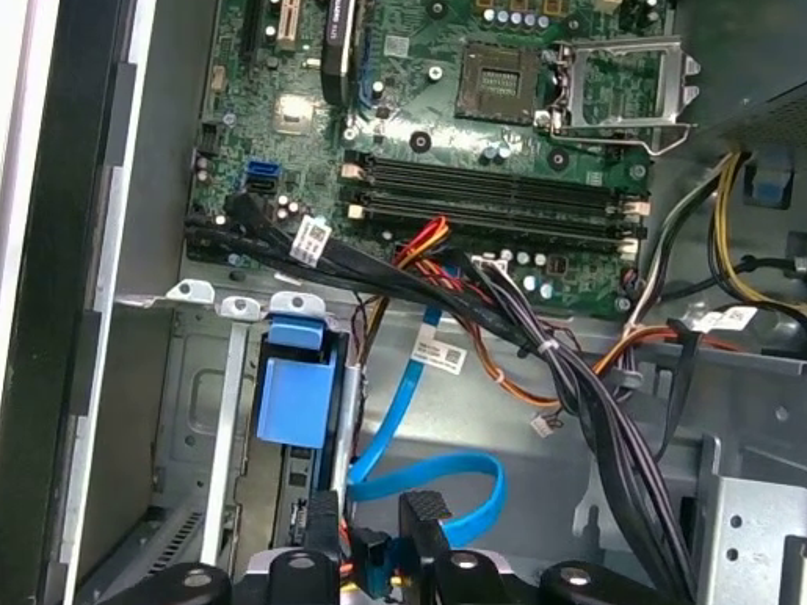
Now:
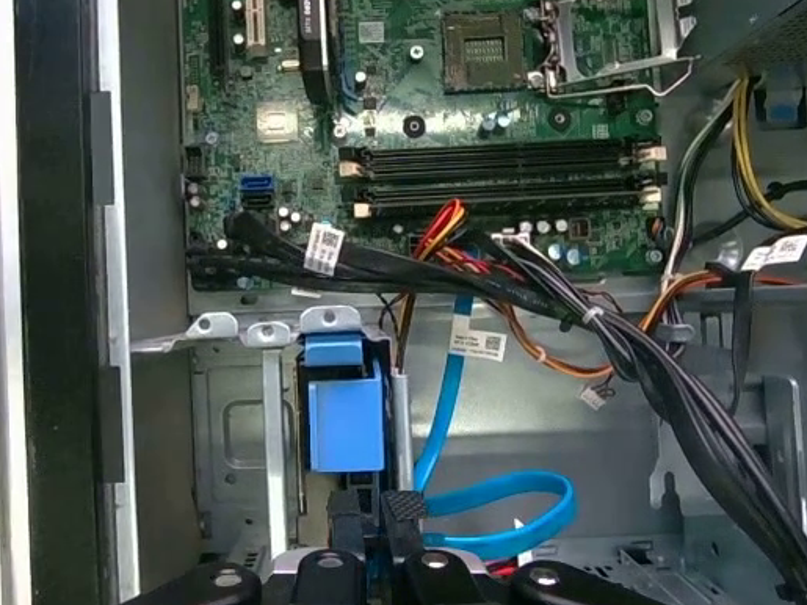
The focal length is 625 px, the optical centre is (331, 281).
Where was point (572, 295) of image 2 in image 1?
[533, 325]
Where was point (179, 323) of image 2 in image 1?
[166, 286]
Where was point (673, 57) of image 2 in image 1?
[672, 121]
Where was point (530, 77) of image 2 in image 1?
[537, 115]
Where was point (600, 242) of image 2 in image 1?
[575, 281]
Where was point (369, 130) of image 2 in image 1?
[377, 138]
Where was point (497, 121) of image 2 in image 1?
[499, 151]
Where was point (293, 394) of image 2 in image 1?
[256, 368]
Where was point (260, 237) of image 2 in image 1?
[255, 219]
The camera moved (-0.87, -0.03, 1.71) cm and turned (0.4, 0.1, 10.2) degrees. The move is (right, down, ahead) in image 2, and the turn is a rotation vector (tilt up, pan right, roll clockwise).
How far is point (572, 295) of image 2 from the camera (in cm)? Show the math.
In image 1: (533, 325)
Lens distortion: small
With the camera's turn undone = (533, 325) rotated by (-0.4, -0.1, -10.2) degrees = (537, 293)
Disparity in x = 537 - 572 = -35 px
Pixels from centre = 537 - 331 = 206 px
Depth = (focal length · move right - pixels from centre · move ahead) / disparity = (625 · (-0.87) - 206 · 1.71) / (-35) = (-543.75 - 352.26) / (-35) = -896.01 / (-35) = 25.6 cm
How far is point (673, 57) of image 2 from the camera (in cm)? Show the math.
In image 1: (672, 121)
Lens distortion: small
With the camera's turn undone = (672, 121) rotated by (-0.4, -0.1, -10.2) degrees = (637, 68)
Disparity in x = 637 - 673 = -36 px
Pixels from centre = 637 - 331 = 306 px
Depth = (focal length · move right - pixels from centre · move ahead) / disparity = (625 · (-0.87) - 306 · 1.71) / (-36) = (-543.75 - 523.26) / (-36) = -1067.01 / (-36) = 29.6 cm
